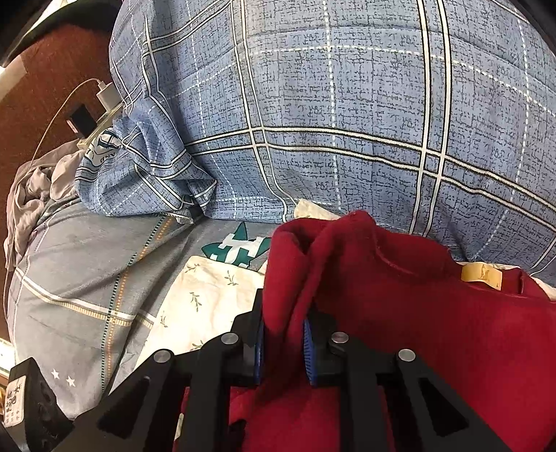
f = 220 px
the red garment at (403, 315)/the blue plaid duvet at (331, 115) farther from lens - The blue plaid duvet
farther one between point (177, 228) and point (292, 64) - Point (177, 228)
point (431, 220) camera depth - 14.7 centimeters
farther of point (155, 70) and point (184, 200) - Point (184, 200)
